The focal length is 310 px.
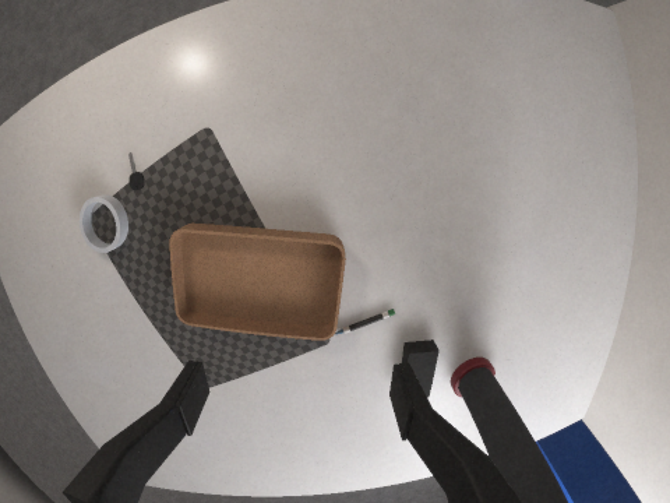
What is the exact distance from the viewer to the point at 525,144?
1.345 ft

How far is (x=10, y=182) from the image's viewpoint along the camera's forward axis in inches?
14.77

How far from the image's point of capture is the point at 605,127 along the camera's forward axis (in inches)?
15.72

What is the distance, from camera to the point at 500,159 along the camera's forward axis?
1.368 feet

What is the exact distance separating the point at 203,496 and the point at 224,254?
225.3 centimetres

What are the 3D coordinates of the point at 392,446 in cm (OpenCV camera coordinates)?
(13.3, 43.3, 59.7)

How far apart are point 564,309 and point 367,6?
0.642 m

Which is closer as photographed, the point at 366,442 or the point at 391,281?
the point at 391,281

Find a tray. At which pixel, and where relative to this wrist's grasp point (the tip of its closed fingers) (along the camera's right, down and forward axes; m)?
(257, 280), offset (-0.099, -0.016, 0.324)

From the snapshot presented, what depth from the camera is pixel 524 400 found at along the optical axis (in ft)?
1.910

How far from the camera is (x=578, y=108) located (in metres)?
0.390

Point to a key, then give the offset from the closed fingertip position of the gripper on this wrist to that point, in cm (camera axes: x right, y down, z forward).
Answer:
(136, 175), offset (-28.2, -17.4, 26.5)

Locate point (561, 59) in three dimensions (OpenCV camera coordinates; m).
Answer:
(0.391, -0.324, 0.363)

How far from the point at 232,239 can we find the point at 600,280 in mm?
721

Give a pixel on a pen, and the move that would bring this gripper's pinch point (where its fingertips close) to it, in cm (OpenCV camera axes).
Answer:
[366,322], offset (6.6, 5.2, 34.8)

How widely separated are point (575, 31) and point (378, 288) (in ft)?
1.956

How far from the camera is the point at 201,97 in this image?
37.2cm

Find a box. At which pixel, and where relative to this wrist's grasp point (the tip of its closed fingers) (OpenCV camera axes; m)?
(422, 361), offset (0.161, 0.121, 0.349)

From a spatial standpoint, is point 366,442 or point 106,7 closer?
point 366,442

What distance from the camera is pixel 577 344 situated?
54.3 centimetres

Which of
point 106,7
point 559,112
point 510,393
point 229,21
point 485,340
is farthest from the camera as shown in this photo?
point 106,7
